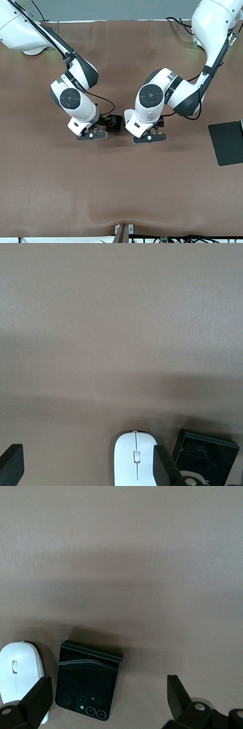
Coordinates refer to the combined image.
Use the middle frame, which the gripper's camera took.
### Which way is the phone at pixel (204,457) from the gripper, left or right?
My answer: right.

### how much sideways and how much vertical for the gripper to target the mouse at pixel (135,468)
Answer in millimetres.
Correction is 50 mm right and 64 mm down.

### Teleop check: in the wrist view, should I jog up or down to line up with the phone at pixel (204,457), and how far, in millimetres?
Should be 51 mm down.

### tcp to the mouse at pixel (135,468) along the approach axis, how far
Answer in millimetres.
Close to 102 mm.

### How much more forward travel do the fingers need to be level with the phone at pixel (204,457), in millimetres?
That'd be 103 mm.

